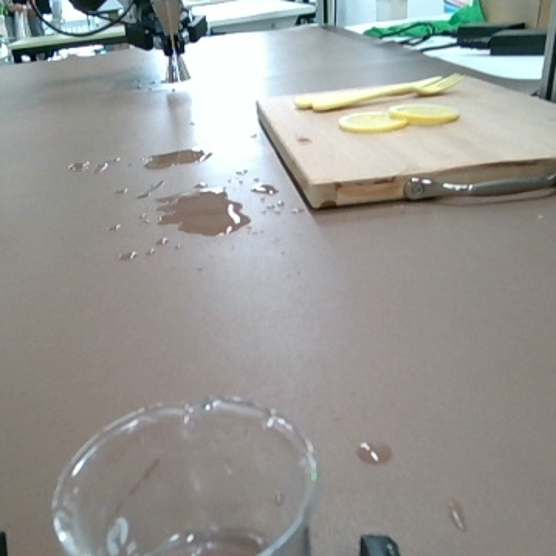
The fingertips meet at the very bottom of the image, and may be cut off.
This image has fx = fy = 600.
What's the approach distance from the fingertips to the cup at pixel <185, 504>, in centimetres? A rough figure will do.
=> around 2 cm
